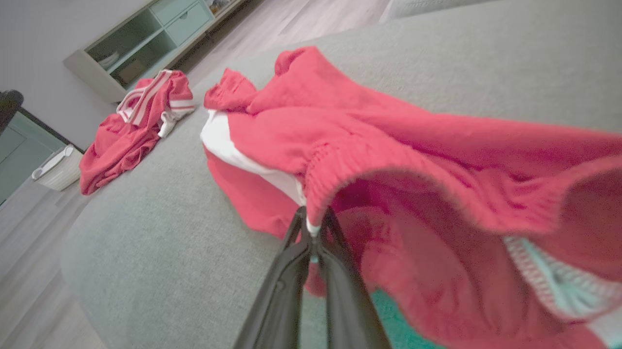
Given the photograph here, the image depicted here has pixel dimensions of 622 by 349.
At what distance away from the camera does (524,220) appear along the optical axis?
0.090 m

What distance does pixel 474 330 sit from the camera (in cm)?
9.1

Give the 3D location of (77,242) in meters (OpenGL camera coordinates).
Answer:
(-0.327, -0.094, -0.319)

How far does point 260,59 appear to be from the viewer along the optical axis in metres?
0.413

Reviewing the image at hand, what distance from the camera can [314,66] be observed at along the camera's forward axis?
17.6 cm

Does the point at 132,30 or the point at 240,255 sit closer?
the point at 240,255

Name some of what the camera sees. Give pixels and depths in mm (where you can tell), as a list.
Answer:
- garment (389, 136)
- white basket (54, 166): 1512 mm

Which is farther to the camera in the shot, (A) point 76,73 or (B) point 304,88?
(A) point 76,73

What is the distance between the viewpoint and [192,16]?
1969mm

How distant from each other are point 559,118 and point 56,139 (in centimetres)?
242.1

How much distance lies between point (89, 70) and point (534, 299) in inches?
88.46

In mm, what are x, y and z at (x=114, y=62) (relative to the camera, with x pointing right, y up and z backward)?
(-1386, 795, -1711)

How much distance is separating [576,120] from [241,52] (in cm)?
197.9

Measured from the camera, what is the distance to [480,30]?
21.8 centimetres

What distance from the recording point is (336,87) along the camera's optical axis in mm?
170

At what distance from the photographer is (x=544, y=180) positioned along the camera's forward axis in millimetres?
95

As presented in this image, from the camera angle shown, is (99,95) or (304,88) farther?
(99,95)

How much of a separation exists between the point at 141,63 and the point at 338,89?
2353 millimetres
